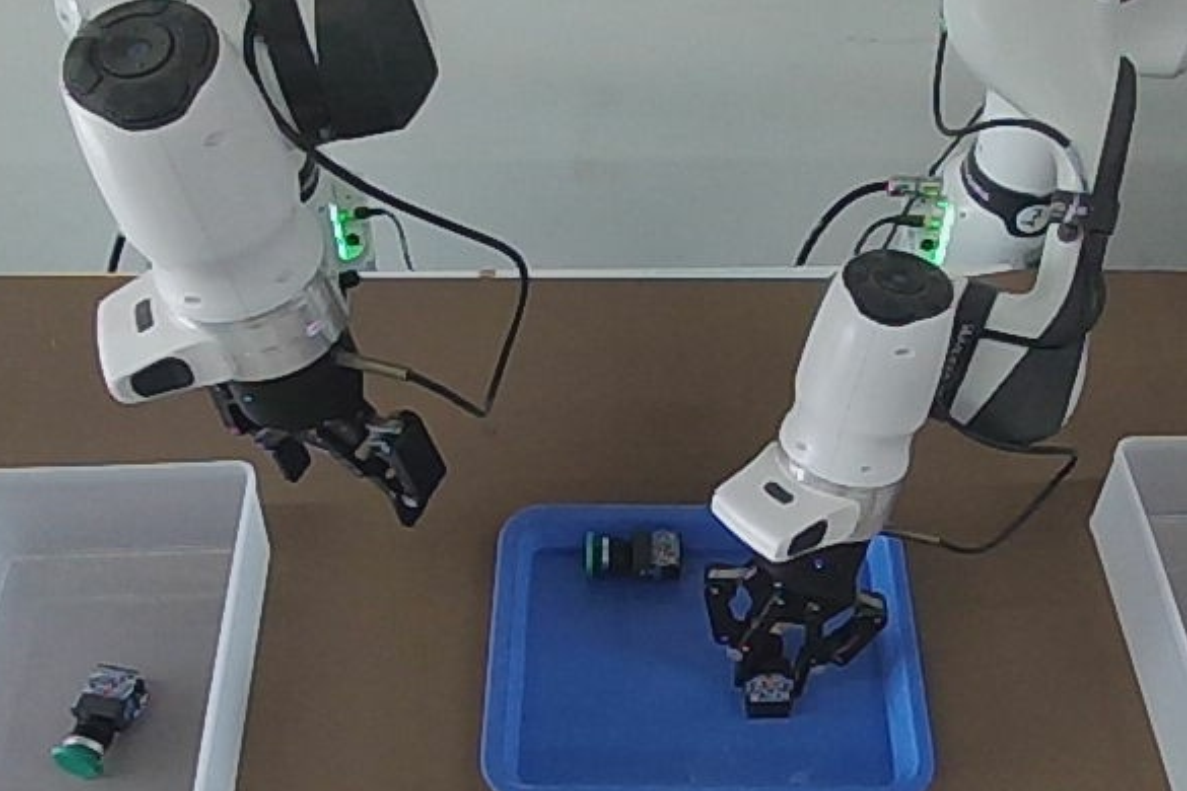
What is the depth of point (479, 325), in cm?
120.6
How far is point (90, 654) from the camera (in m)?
0.98
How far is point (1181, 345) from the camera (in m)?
1.20
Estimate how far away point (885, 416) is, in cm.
76.3
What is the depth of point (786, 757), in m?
0.94
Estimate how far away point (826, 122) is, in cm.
186.8
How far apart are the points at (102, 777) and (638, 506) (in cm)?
46.1
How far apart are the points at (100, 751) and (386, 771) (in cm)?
20.8
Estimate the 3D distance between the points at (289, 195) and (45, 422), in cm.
64.2
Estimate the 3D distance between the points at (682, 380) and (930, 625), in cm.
33.3
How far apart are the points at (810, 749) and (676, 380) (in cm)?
38.9
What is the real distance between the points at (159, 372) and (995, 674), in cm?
66.2
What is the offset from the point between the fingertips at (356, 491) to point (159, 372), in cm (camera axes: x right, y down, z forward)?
-5.8, -5.8, -18.3
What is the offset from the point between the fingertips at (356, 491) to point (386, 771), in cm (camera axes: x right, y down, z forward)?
-0.2, 20.7, 10.2
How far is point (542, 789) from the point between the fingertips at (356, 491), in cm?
25.7
